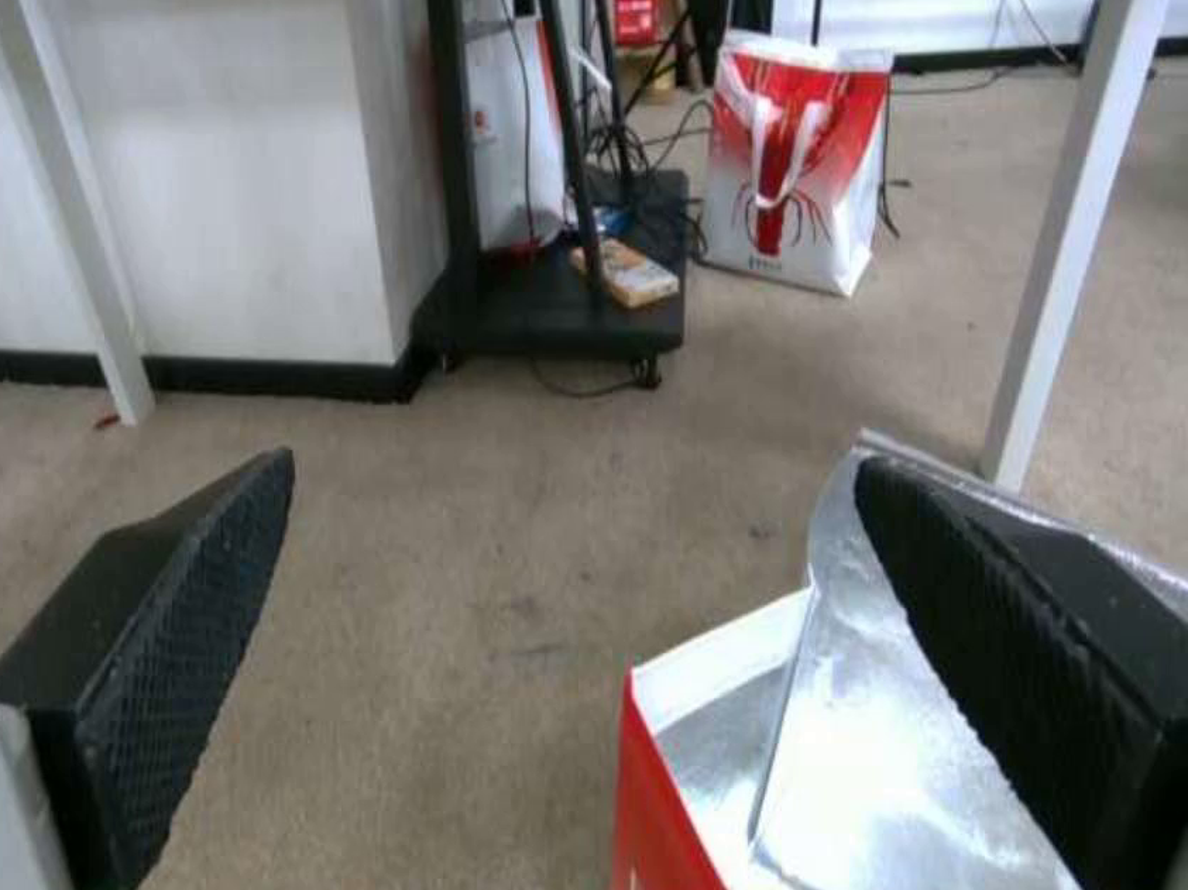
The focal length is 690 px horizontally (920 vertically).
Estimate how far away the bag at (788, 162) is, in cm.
112.8
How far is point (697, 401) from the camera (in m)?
0.97
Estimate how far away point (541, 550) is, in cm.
77.4
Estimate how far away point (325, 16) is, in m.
0.83
